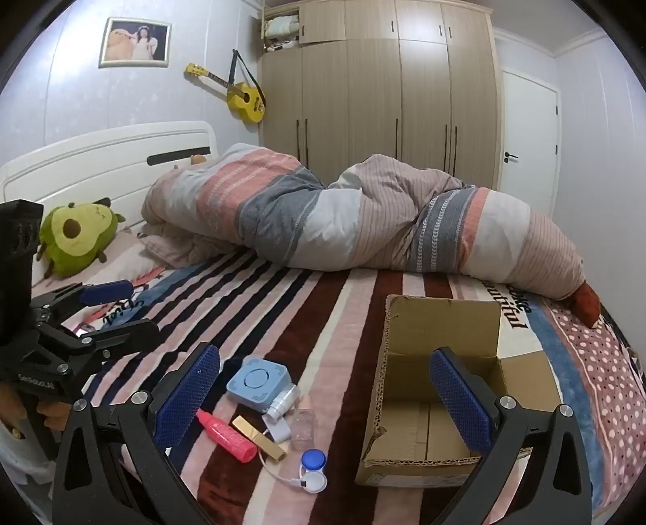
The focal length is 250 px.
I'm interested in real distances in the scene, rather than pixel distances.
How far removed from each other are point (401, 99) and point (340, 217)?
1.667m

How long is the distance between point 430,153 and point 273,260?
1711mm

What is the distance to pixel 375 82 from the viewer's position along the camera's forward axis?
60.56 inches

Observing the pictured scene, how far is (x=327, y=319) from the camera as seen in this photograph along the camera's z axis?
1.709ft

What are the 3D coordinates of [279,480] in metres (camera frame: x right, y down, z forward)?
(-0.054, 0.258, 0.231)

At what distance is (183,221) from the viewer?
2.256ft

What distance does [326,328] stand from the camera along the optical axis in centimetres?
49.5

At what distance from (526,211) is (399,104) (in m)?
1.614

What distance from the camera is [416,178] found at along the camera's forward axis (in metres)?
0.645

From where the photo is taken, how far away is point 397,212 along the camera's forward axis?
0.623m

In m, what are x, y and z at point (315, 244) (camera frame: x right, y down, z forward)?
(-0.017, -0.079, 0.625)

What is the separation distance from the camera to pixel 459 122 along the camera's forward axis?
1.491 meters

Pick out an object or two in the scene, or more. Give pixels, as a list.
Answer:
- box (436, 404)

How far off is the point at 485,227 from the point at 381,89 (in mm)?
1719

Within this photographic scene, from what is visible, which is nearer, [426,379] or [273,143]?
[426,379]

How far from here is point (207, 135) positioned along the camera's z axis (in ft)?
4.357

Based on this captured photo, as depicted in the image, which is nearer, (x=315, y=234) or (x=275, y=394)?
(x=275, y=394)

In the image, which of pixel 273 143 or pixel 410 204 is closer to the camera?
pixel 410 204
